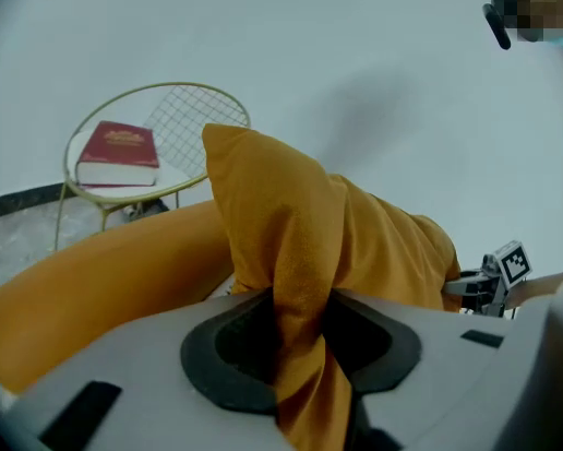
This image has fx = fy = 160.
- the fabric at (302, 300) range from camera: 97 mm.
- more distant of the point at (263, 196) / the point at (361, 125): The point at (361, 125).
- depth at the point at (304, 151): 500 mm.
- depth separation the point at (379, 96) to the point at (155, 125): 88 mm.
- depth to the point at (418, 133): 368 mm.
